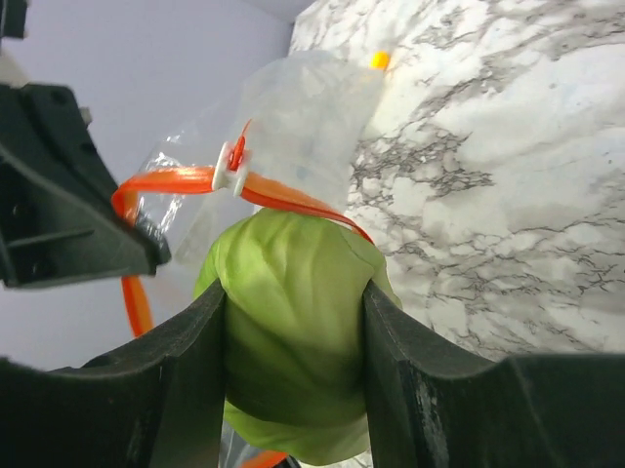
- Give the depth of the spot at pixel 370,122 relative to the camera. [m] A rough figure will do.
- 0.48 m
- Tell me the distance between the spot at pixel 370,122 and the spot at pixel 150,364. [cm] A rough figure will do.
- 46 cm
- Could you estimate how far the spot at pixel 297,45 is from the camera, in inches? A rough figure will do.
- 29 in
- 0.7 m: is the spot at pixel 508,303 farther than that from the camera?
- no
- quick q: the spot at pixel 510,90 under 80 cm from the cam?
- yes
